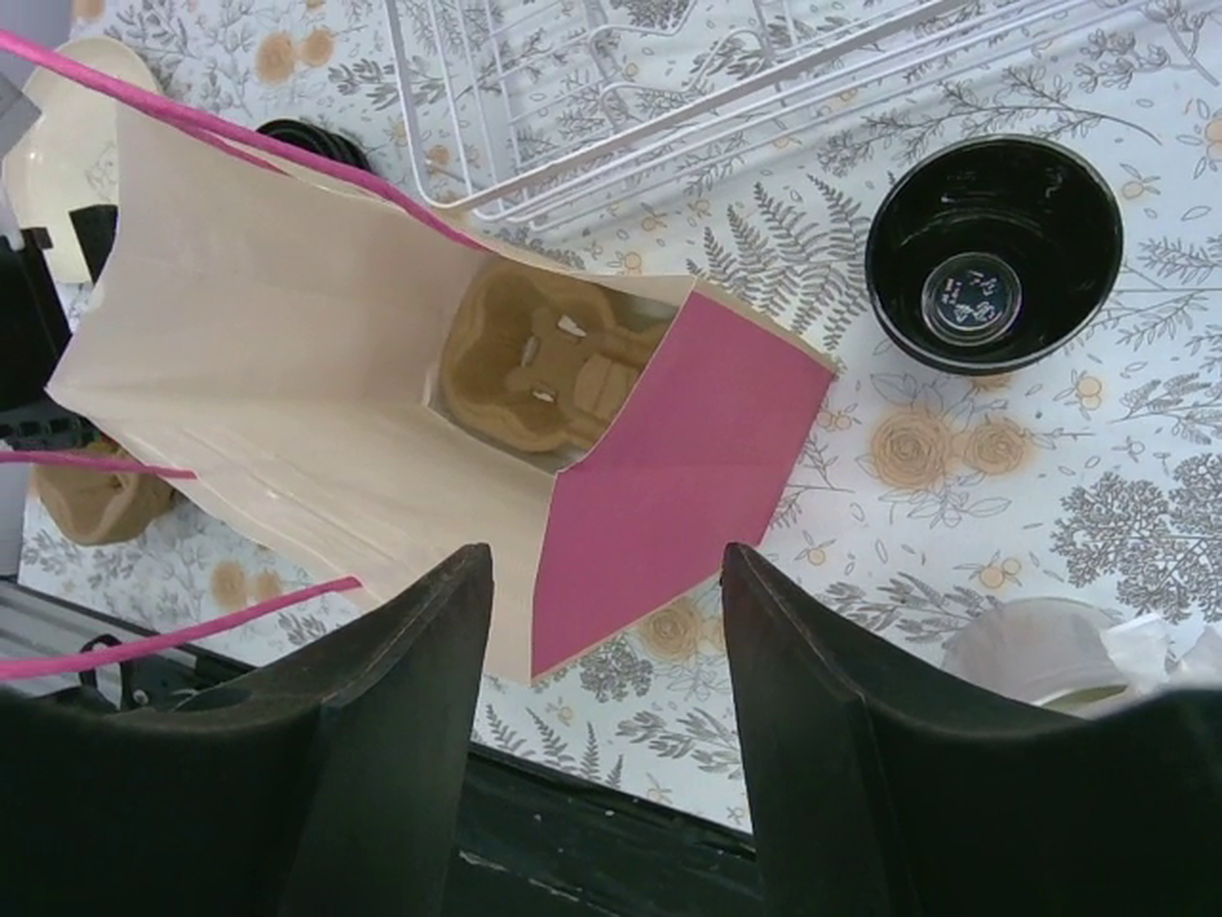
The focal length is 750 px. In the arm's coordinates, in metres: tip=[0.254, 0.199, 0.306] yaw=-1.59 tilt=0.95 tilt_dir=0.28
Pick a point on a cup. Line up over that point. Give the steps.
Cup: pixel (995, 243)
Going straight down, the gripper lands at: (810, 508)
Gap right in the image ~ 0.092 m
Gap up in the image ~ 0.130 m
Image right, in the arm's axes = (cos(yaw), sin(yaw)) = (cos(-1.59), sin(-1.59)) = (-0.019, -1.000)
Image up, in the arm's axes = (-sin(yaw), cos(yaw)) = (1.000, -0.019)
Move = gap right * image right + gap up * image up = 0.092 * (-0.019, -1.000) + 0.130 * (1.000, -0.019) = (0.128, -0.094) m
Goal = tip + move = (0.254, 0.199) + (0.128, -0.094) = (0.382, 0.105) m
Length of the move = sqrt(0.128**2 + (-0.094)**2) = 0.159 m
Lined up already (within 0.02 m)? 0.159 >= 0.02, so no
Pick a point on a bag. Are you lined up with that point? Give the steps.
Bag: pixel (256, 348)
Going straight down, the gripper lands at: (810, 508)
Gap right in the image ~ -0.196 m
Gap up in the image ~ 0.070 m
Image right, in the arm's axes = (cos(yaw), sin(yaw)) = (cos(-1.59), sin(-1.59)) = (-0.019, -1.000)
Image up, in the arm's axes = (-sin(yaw), cos(yaw)) = (1.000, -0.019)
Move = gap right * image right + gap up * image up = -0.196 * (-0.019, -1.000) + 0.070 * (1.000, -0.019) = (0.074, 0.195) m
Goal = tip + move = (0.254, 0.199) + (0.074, 0.195) = (0.328, 0.394) m
Length of the move = sqrt(0.074**2 + 0.195**2) = 0.209 m
Lined up (within 0.02 m)? 0.209 >= 0.02, so no
